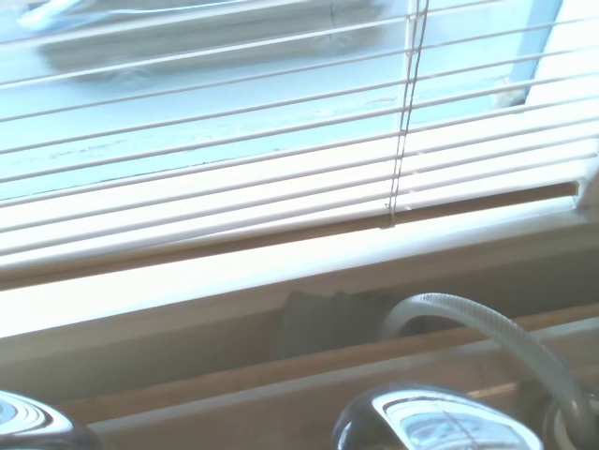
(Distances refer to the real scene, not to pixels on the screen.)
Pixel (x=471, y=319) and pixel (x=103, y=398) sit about 0.206 m from each other.
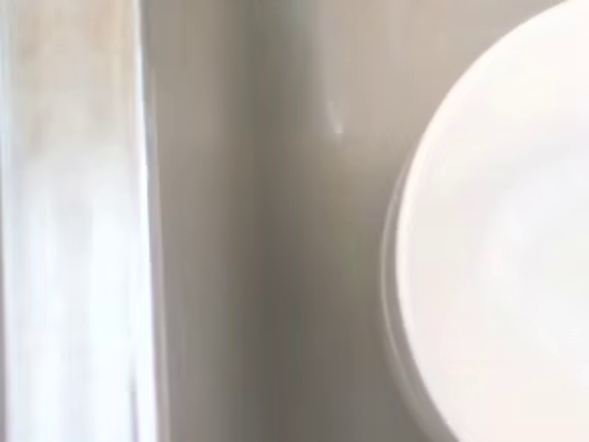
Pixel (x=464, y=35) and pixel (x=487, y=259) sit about 0.155 m from each other.
